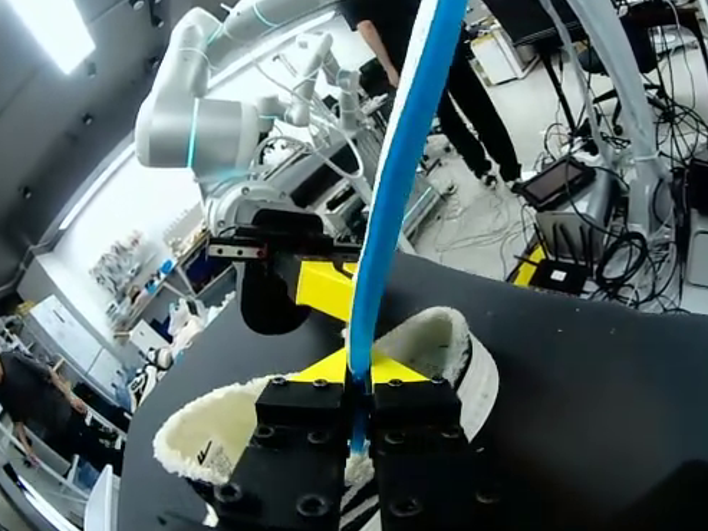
Estimate the distance between the camera and the insole near <402, 149>. Measure in metres.
=> about 0.07 m
Estimate the distance between the camera and the spot at pixel <371, 111>. Measure in metres.
=> about 1.97 m
Estimate the distance between the camera and the spot at pixel <487, 81>. Measure in metres.
=> about 3.35 m
Estimate the distance between the camera and the spot at pixel <514, 208>. Measure in metres.
=> about 1.43 m
Estimate the distance between the camera and the spot at pixel <141, 277>. Measure in metres.
=> about 3.91 m
Estimate the distance between the camera and the spot at pixel <237, 359>. Measure in metres.
=> about 0.43 m
What is the depth value of the spot at pixel <483, 447>? Measure in metres.
=> about 0.14 m
Depth reading at the spot at pixel <168, 197>? Measure in metres.
=> about 3.99 m
